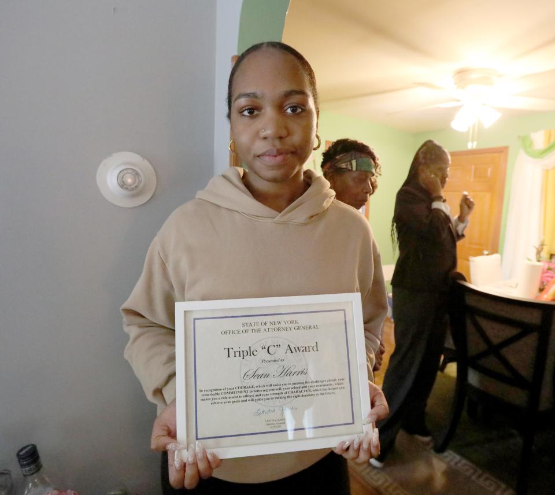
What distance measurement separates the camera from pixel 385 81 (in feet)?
8.02

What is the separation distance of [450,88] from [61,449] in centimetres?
318

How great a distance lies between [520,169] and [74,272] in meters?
4.23

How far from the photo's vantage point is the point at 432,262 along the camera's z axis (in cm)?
159

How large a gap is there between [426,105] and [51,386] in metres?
3.40

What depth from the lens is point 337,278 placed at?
2.09ft

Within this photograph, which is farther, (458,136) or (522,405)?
(458,136)

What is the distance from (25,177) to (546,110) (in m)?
4.22

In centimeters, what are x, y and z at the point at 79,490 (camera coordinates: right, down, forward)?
(-52, 64, 87)

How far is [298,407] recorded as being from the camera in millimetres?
530

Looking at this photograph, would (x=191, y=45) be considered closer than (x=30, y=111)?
No

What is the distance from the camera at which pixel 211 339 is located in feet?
1.71

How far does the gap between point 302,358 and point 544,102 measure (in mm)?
3305

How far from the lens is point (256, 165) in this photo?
60 centimetres

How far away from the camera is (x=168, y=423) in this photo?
541 mm

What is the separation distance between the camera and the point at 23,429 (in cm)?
79

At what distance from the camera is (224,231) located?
2.01ft

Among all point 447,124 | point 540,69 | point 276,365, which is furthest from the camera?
point 447,124

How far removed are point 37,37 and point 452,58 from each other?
227cm

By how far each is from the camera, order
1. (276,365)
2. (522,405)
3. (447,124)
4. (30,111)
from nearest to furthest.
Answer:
1. (276,365)
2. (30,111)
3. (522,405)
4. (447,124)

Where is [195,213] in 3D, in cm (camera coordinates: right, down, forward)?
(-15, -6, 62)

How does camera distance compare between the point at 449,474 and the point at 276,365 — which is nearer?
the point at 276,365

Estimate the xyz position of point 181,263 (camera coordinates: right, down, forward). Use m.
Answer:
(-0.18, 0.03, 0.60)
